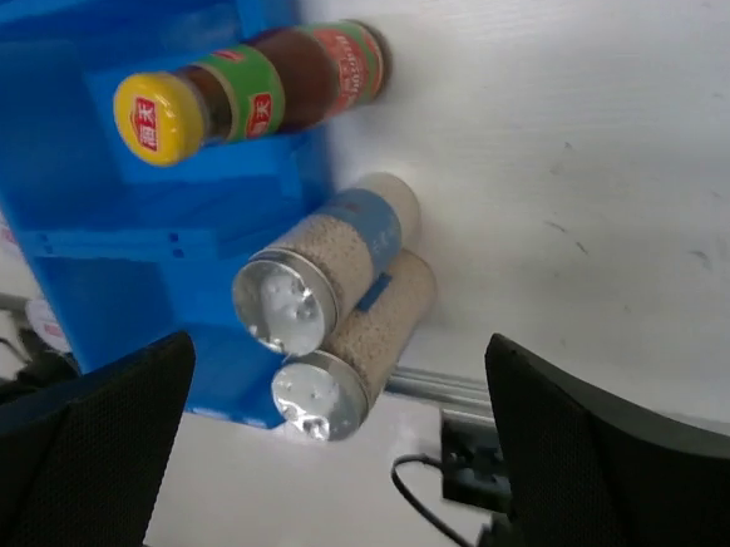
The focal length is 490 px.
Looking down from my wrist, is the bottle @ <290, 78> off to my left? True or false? True
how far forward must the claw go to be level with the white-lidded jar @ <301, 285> Around 7 cm to go.
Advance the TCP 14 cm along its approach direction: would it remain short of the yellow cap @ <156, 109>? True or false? False
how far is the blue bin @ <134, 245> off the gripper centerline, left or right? Best guess: 15 cm to the left.
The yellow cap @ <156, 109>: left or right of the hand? Left, no doubt.
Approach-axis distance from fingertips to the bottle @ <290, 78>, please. 14 cm or so.
